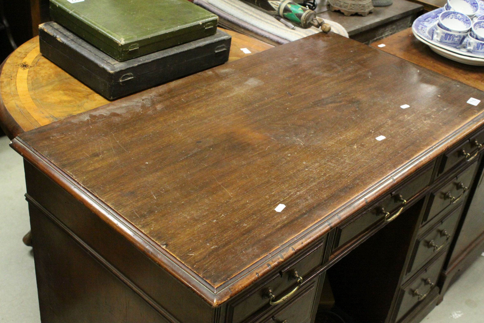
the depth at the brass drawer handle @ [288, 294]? about 63.1 in
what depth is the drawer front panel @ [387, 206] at about 71.0 in
